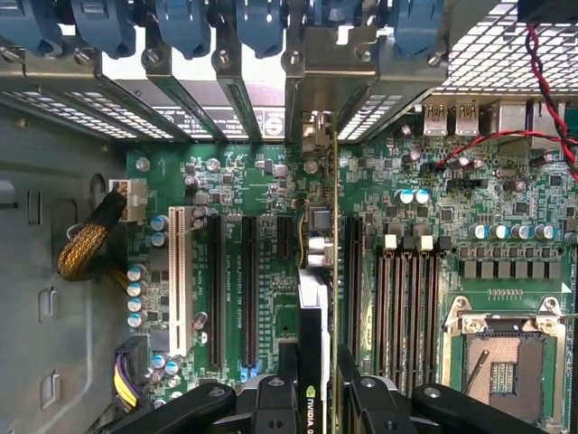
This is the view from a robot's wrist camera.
**Assess if the CPU socket at column 506, row 363 is at a larger distance from the camera than the silver bracket at column 318, row 86.**
yes

**distance camera the spot at pixel column 164, row 105
Tell me briefly.**
Approximately 13.4 cm.

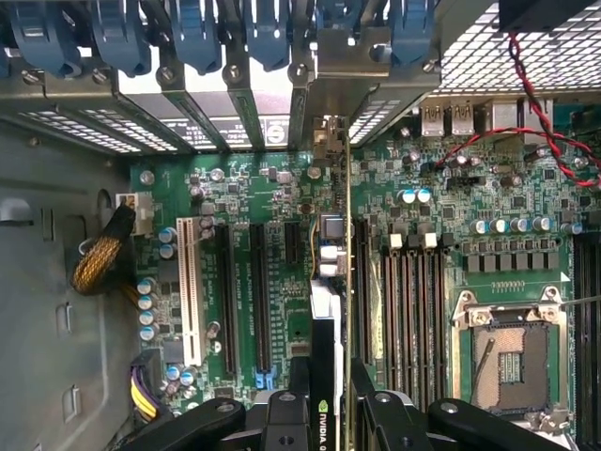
**distance camera the spot at pixel column 398, row 256
Tell me briefly.**
Approximately 22.6 cm.

